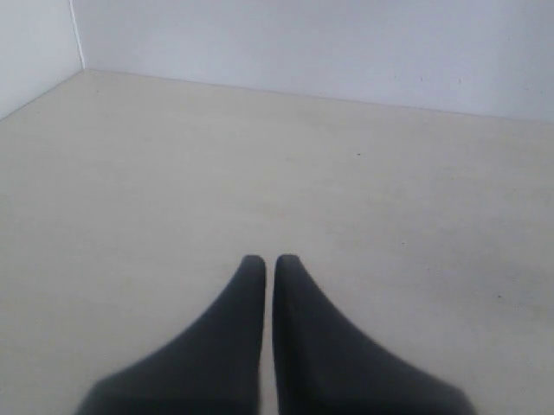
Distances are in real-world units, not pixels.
What distance is there between the spot at pixel [430, 184] and the spot at pixel [63, 143]? Tell me briefly.
Estimated: 43.8 centimeters.
Compute the depth difference, the spot at pixel [331, 104] minus the spot at pixel [475, 15]. Tell me briefly.
Looks like 8.9 centimeters.
Which is further into the scene, the spot at pixel [489, 38] or the spot at pixel [54, 181]? Answer in a sentence.
It would be the spot at pixel [489, 38].
i need the depth for the spot at pixel [63, 143]
Answer in a sentence.
Its depth is about 52.3 centimeters.
please estimate depth for the spot at pixel [222, 67]
Answer in a sentence.
It's roughly 67.8 centimeters from the lens.
